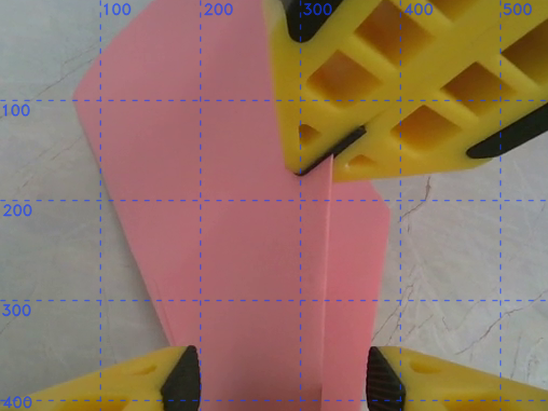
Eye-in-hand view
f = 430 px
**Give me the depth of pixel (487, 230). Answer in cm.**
Approx. 17.0 centimetres.

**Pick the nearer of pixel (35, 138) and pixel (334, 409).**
Pixel (334, 409).

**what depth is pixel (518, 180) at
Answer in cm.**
Approx. 18.7 centimetres.

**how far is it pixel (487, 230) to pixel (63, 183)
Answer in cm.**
Approx. 16.8 centimetres.

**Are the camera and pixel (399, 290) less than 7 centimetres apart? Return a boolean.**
False

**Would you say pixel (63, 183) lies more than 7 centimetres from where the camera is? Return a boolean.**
True

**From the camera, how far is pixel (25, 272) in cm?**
Approx. 14.1 centimetres.

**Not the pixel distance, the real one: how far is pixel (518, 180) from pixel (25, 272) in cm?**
Approx. 20.0 centimetres.

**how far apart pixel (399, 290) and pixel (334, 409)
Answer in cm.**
Approx. 4.8 centimetres.

